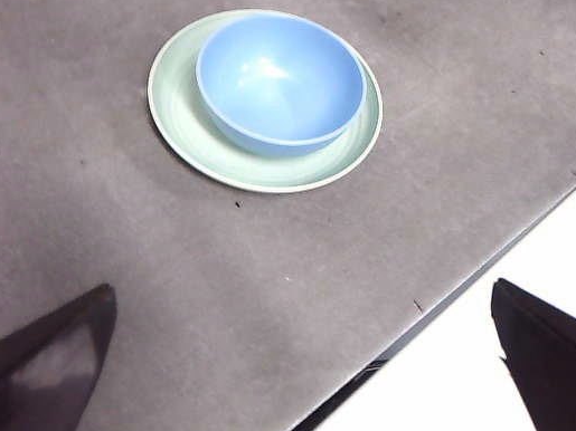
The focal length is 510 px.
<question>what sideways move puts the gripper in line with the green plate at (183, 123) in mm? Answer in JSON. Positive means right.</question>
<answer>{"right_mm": -103}</answer>
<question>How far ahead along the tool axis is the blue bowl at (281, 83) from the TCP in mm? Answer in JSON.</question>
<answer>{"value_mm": 356}</answer>
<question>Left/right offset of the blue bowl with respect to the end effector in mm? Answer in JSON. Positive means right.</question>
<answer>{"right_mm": -23}</answer>
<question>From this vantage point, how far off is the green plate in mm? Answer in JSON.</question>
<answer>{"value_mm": 426}</answer>
